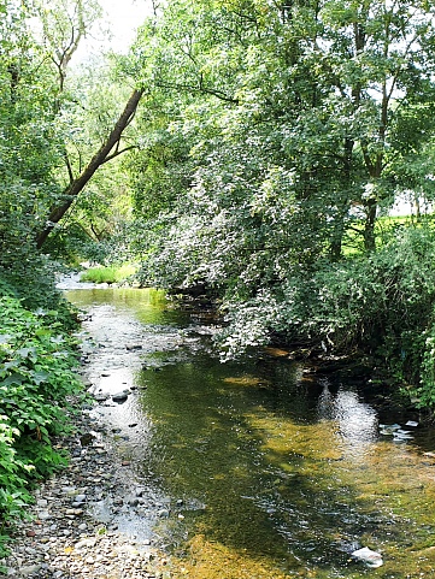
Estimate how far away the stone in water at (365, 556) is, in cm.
584.4
